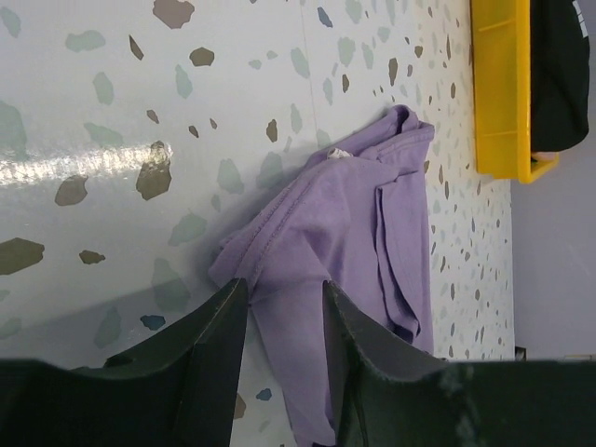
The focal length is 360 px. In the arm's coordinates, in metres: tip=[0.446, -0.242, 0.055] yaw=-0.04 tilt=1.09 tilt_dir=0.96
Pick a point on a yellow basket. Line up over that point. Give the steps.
Yellow basket: pixel (498, 93)
Where the gripper would land: (220, 275)
Error right in the image ≈ 0.371 m
Error up in the image ≈ 0.184 m
Image right, in the arm's axes = (cos(yaw), sin(yaw)) = (cos(-0.04), sin(-0.04)) = (0.999, -0.040)
Image up, in the arm's axes = (-sin(yaw), cos(yaw)) = (0.040, 0.999)
Move = error right · image right + error up · image up = 0.371 · (0.999, -0.040) + 0.184 · (0.040, 0.999) = (0.378, 0.169) m
Target = tip + move = (0.446, -0.242) + (0.378, 0.169) = (0.824, -0.073) m
Distance to move = √(0.378² + 0.169²) = 0.414 m
Lined up already (within 0.02 m)? 0.414 ≥ 0.02, so no
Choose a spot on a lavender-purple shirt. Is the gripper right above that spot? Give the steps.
Lavender-purple shirt: pixel (363, 233)
Where the gripper would land: (220, 275)
Error right in the image ≈ 0.109 m
Error up in the image ≈ 0.019 m
Image right, in the arm's axes = (cos(yaw), sin(yaw)) = (cos(-0.04), sin(-0.04)) = (0.999, -0.040)
Image up, in the arm's axes = (-sin(yaw), cos(yaw)) = (0.040, 0.999)
Move = error right · image right + error up · image up = 0.109 · (0.999, -0.040) + 0.019 · (0.040, 0.999) = (0.110, 0.015) m
Target = tip + move = (0.446, -0.242) + (0.110, 0.015) = (0.556, -0.227) m
Distance to move = √(0.110² + 0.015²) = 0.111 m
Lined up (within 0.02 m)? 0.111 ≥ 0.02, so no
